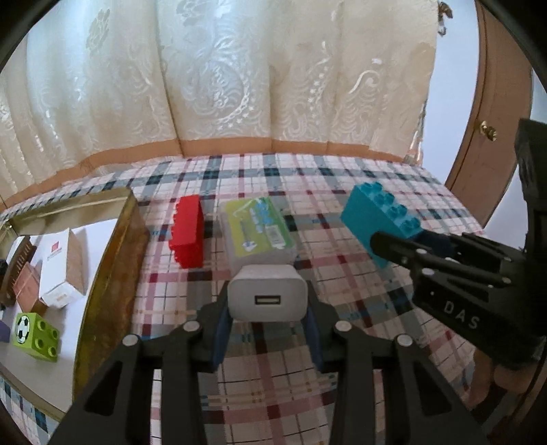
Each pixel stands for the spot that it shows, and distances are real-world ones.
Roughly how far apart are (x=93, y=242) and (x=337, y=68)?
1.276ft

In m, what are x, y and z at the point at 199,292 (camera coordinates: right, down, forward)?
(-0.053, 0.045, 0.151)

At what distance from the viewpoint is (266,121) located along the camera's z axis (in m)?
0.29

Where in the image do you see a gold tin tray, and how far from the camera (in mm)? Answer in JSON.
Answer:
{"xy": [112, 260], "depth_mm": 113}

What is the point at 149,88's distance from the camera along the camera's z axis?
0.21m

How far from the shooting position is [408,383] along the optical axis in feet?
0.14

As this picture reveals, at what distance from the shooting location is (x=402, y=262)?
11.5 cm

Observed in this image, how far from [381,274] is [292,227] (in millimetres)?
100

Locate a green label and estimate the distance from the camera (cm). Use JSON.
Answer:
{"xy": [254, 232], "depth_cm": 16.2}

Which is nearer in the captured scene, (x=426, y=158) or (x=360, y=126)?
(x=360, y=126)

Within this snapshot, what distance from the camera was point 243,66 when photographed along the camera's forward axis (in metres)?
0.21

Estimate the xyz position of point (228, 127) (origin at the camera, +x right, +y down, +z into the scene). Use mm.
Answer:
(-59, -162, 285)

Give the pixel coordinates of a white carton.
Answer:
(65, 267)

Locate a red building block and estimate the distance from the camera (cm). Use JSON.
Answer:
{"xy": [187, 231], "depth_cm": 15.4}

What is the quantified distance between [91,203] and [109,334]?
0.15 metres

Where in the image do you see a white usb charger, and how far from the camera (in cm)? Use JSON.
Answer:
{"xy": [267, 294], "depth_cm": 9.5}

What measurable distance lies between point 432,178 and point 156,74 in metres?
0.56

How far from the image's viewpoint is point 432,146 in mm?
402

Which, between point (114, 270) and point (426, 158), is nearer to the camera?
point (114, 270)

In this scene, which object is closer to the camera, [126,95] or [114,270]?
[114,270]

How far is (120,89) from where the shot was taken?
0.19m

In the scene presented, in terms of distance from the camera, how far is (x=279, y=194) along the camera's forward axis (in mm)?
248
